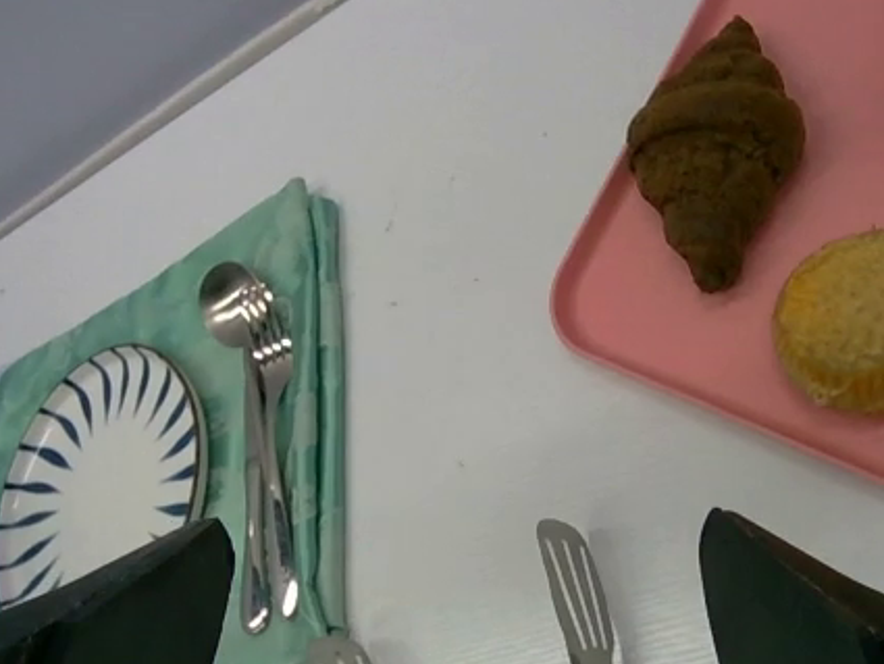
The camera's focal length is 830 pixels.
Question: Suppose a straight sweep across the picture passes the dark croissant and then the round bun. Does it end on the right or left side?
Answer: right

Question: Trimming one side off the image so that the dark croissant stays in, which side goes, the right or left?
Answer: left

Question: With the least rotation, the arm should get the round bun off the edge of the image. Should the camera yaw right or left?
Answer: left

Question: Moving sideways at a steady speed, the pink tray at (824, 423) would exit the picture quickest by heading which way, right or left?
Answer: right

